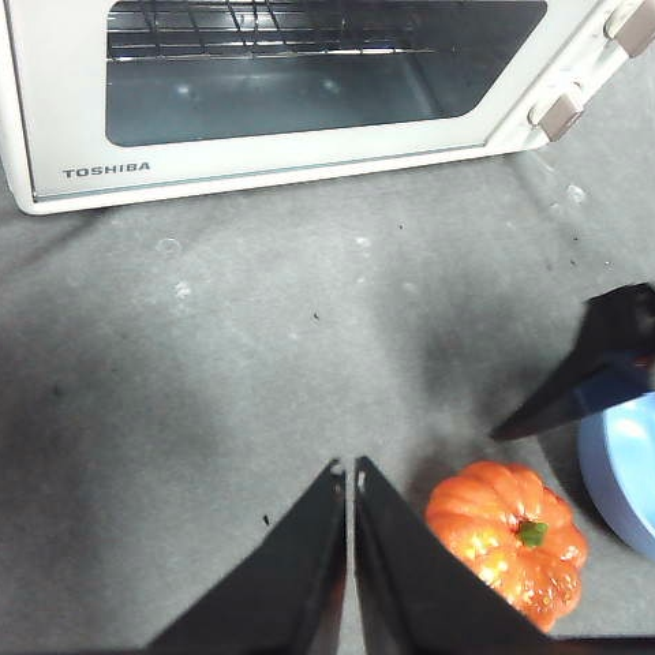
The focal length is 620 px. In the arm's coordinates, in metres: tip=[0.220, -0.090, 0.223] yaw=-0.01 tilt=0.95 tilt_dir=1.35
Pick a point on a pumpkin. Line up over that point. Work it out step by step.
Pumpkin: at (508, 535)
Where the gripper would land: (230, 617)
Offset right in the image ≈ 0.119 m
Offset up in the image ≈ 0.032 m
Image right, in the arm's axes = (cos(yaw), sin(yaw)) = (cos(-0.01), sin(-0.01)) = (1.000, -0.010)
Image up, in the arm's axes = (-sin(yaw), cos(yaw)) = (0.010, 1.000)
Move = offset right × image right + offset up × image up = 0.119 × (1.000, -0.010) + 0.032 × (0.010, 1.000) = (0.119, 0.031) m
Goal = tip + move = (0.220, -0.090) + (0.119, 0.031) = (0.339, -0.059) m
Distance to move = √(0.119² + 0.031²) = 0.123 m
Lined up before moving (within 0.02 m)? 0.123 ≥ 0.02, so no
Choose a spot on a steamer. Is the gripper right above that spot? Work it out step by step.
Steamer: at (246, 161)
Where the gripper would land: (230, 617)
Offset right in the image ≈ -0.022 m, after correcting for the viewing angle (in raw pixels, the point is right of the landing spot)
Offset up in the image ≈ 0.228 m
Image right, in the arm's axes = (cos(yaw), sin(yaw)) = (cos(-0.01), sin(-0.01)) = (1.000, -0.010)
Image up, in the arm's axes = (-sin(yaw), cos(yaw)) = (0.010, 1.000)
Move = offset right × image right + offset up × image up = -0.022 × (1.000, -0.010) + 0.228 × (0.010, 1.000) = (-0.020, 0.228) m
Goal = tip + move = (0.220, -0.090) + (-0.020, 0.228) = (0.200, 0.138) m
Distance to move = √((-0.020)² + 0.228²) = 0.229 m
Lined up (within 0.02 m)? 0.229 ≥ 0.02, so no
